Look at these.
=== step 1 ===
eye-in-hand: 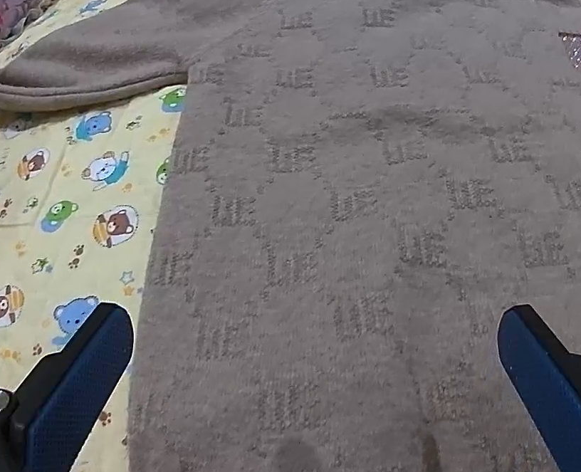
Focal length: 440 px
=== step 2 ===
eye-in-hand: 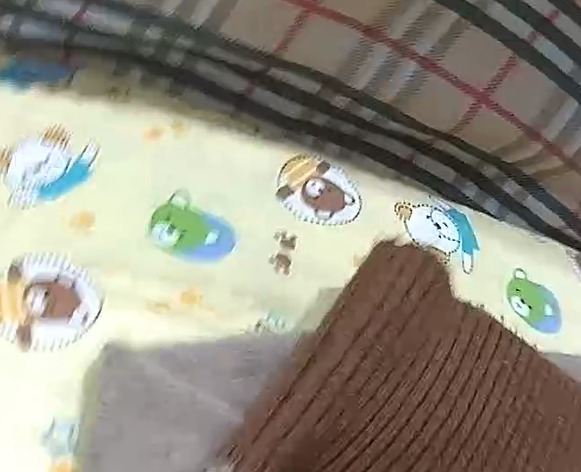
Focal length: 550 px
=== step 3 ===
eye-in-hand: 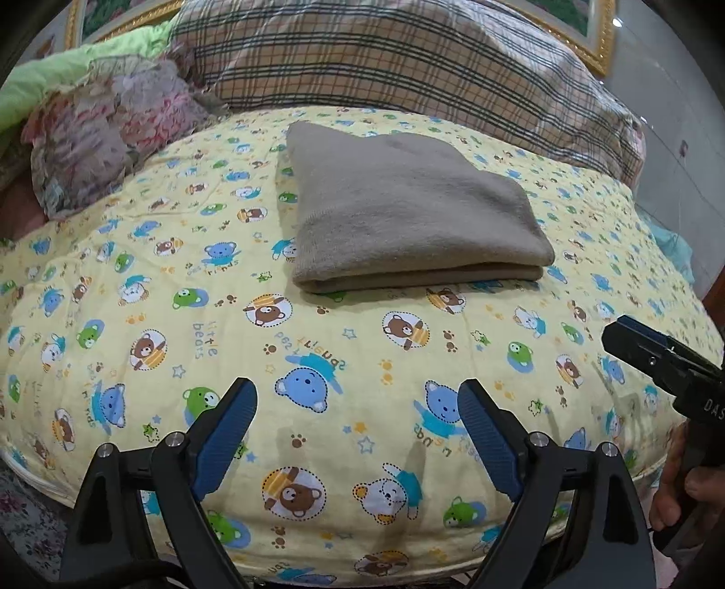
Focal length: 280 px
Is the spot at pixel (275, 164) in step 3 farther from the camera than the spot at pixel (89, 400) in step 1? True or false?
True
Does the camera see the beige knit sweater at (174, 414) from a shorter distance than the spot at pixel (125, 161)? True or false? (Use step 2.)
True
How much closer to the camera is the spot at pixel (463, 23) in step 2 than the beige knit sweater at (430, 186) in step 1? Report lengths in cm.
5.4
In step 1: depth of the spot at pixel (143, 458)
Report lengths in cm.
16.0
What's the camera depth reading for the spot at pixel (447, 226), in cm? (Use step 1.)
22.3
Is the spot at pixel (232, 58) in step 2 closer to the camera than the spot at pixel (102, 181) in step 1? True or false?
True
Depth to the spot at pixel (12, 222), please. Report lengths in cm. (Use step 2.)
17.9
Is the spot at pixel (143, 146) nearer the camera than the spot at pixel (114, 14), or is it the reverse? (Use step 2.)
spot at pixel (114, 14)
